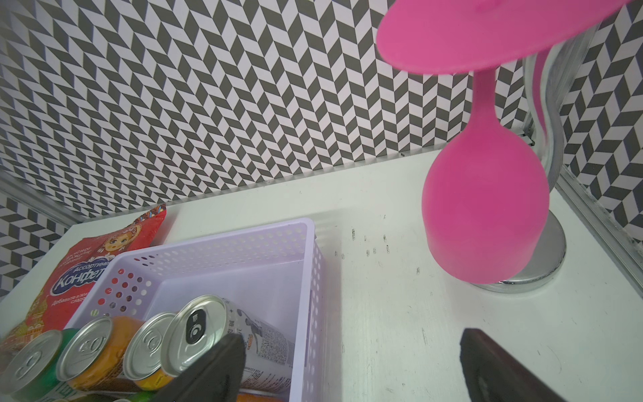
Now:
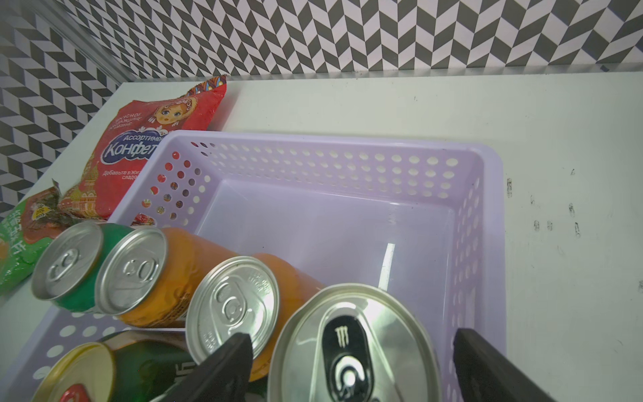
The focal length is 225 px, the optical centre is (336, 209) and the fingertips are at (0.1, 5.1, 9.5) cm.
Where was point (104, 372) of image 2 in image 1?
out of view
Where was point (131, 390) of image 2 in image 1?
out of view
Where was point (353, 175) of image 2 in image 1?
[253, 252]
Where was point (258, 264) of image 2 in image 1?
[171, 315]
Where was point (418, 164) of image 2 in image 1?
[283, 236]
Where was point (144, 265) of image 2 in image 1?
[95, 341]
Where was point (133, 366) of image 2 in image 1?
out of view
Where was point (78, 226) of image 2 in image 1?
[43, 335]
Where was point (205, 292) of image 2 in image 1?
[137, 340]
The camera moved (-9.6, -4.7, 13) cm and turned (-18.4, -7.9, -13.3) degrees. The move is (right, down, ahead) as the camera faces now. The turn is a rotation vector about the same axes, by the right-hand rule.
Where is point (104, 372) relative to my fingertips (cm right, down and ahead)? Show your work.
Match in image 1: out of view, so can't triangulate
Estimated depth ~ 12.5 cm
Right of the camera ~ -13.0 cm
Down from the camera ~ 8.4 cm
From the fingertips = (right, down, depth) - fingertips = (-13.0, 8.4, 12.5) - (0.1, 5.1, 9.5) = (-13.1, 3.3, 3.0) cm
Between the fingers? no
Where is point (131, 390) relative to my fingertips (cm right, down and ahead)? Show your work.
Match in image 1: out of view, so can't triangulate
Estimated depth ~ 12.3 cm
Right of the camera ~ -11.3 cm
Down from the camera ~ 9.2 cm
From the fingertips = (right, down, depth) - fingertips = (-11.3, 9.2, 12.3) - (0.1, 5.1, 9.5) = (-11.4, 4.1, 2.8) cm
Between the fingers? no
